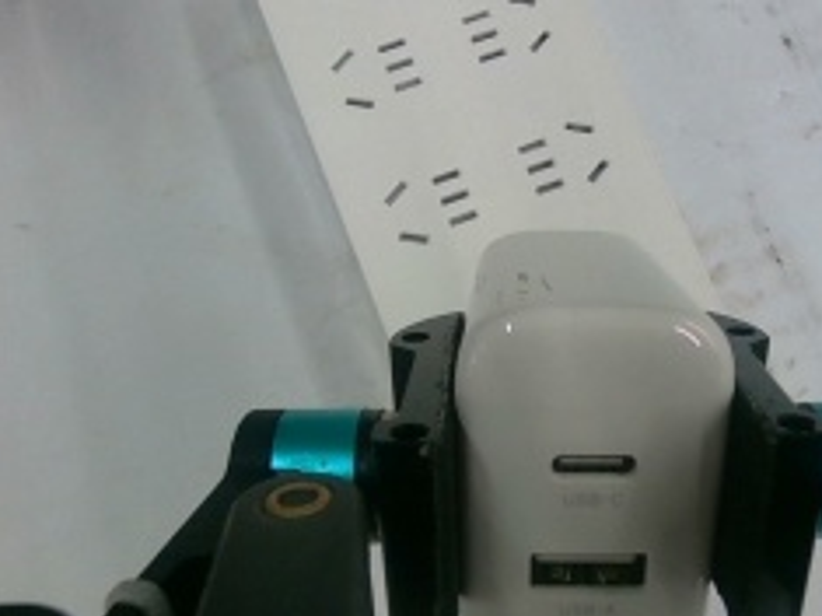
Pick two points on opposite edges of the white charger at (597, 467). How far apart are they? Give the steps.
True size ≈ 3.0 cm
Endpoints: (466, 467), (718, 467)
Size in pixels = 718 − 466 = 252 px
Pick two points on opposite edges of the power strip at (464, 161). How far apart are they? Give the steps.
True size ≈ 8.4 cm
Endpoints: (339, 211), (623, 100)
Size in pixels = √((623 − 339)² + (211 − 100)²) = 305 px
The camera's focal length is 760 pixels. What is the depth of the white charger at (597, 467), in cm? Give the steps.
Distance from the camera = focal length × true size / size in pixels = 760 × 3.0 / 252 = 9.0 cm
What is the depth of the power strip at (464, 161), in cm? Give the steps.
Distance from the camera = focal length × true size / size in pixels = 760 × 8.4 / 305 = 20.9 cm
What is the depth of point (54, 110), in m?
0.24
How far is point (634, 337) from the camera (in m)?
0.09
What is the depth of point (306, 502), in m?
0.08
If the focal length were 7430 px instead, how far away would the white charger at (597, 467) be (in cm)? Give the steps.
Distance from the camera = focal length × true size / size in pixels = 7430 × 3.0 / 252 = 88.5 cm
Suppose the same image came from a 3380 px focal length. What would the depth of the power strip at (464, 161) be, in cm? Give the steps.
Distance from the camera = focal length × true size / size in pixels = 3380 × 8.4 / 305 = 93.1 cm
